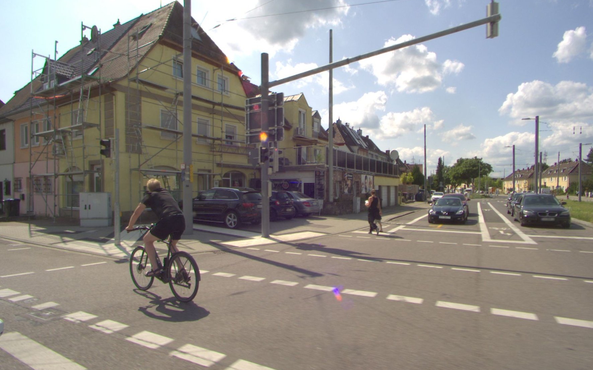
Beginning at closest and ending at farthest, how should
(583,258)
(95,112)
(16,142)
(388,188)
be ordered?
(583,258)
(95,112)
(16,142)
(388,188)

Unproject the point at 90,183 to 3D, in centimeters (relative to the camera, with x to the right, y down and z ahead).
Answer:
(-1038, -7, 1652)

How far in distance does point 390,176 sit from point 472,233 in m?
20.9

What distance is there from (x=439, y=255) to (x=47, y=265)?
30.8 ft

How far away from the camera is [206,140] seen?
19818 mm

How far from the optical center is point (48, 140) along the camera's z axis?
1754 cm

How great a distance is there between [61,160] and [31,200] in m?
4.68

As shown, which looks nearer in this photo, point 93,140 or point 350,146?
point 93,140

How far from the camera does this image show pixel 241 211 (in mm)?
13392

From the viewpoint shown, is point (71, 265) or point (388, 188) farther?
point (388, 188)

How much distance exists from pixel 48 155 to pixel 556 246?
74.2 ft

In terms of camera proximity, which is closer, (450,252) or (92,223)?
(450,252)

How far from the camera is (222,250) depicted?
957 cm

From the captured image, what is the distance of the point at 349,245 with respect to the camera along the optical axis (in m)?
10.3

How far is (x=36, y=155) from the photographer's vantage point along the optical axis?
66.4 ft

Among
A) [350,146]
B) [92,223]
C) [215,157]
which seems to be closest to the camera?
[92,223]

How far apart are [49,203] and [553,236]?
24.7m

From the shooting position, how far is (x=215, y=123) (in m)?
20.2

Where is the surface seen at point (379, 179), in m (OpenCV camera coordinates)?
(7.79, -0.46, 30.99)

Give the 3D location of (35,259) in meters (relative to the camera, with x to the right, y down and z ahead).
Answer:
(-6.32, 1.74, 7.89)

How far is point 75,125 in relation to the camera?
1775 centimetres

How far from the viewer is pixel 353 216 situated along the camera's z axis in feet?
68.0

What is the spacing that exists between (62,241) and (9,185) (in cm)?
1670
